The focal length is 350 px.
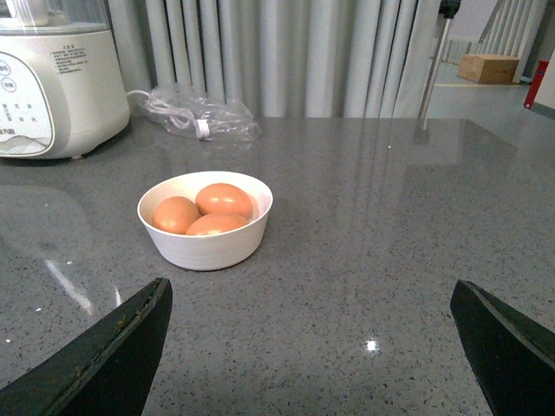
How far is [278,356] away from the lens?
0.223 metres

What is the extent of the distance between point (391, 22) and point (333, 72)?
0.430 ft

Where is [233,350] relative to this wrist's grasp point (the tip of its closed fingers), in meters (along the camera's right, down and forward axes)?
(-0.037, 0.069, 0.127)

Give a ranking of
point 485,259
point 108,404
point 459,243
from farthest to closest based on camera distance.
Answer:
point 459,243 → point 485,259 → point 108,404

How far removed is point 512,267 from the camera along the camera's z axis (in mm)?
304

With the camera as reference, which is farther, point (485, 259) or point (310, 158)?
point (310, 158)

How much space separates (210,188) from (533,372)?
297 millimetres

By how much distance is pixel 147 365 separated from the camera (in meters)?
0.086

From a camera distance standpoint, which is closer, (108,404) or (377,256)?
(108,404)

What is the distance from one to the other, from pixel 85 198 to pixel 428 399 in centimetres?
39.8

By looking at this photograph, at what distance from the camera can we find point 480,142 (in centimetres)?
58.9

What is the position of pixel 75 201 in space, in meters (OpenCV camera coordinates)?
(-0.235, -0.012, 0.398)

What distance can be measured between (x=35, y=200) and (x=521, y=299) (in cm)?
50.0

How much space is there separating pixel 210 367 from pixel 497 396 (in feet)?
0.566

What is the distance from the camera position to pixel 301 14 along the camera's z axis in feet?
2.104

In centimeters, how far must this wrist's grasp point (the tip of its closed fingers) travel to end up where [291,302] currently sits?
17.0

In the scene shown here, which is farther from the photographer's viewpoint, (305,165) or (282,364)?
(305,165)

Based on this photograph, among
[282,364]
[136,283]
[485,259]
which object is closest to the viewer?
[282,364]

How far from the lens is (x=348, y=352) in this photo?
22.7 cm

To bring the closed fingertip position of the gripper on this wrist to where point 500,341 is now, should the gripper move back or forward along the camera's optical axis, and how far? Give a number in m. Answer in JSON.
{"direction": "back", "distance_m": 0.020}

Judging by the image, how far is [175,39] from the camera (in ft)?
2.068

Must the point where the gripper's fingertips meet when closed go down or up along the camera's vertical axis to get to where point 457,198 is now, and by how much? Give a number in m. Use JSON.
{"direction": "up", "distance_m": 0.039}

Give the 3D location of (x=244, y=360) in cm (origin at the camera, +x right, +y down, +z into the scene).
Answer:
(-2.2, 9.5, 22.0)

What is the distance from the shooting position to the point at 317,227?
35.5 centimetres

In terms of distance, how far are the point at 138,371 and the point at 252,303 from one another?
0.604ft

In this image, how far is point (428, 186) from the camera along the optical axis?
442 mm

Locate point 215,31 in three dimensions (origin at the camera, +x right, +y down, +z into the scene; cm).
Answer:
(-11.5, -33.1, 62.8)
